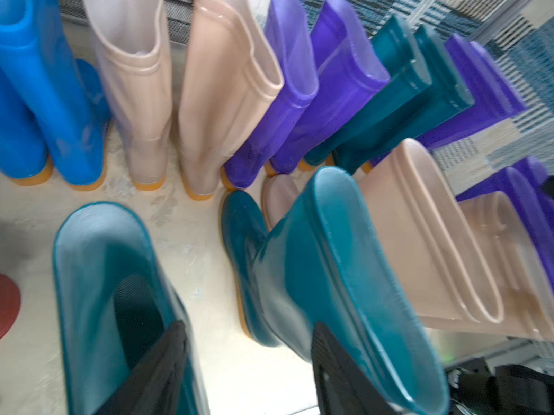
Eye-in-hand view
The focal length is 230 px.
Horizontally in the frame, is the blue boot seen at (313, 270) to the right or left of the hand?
Right
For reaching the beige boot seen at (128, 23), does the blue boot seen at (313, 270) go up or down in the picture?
Up
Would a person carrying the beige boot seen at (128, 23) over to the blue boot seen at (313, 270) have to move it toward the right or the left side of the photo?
Right
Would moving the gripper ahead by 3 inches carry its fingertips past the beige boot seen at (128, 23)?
No
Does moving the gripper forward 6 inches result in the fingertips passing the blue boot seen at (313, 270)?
Yes
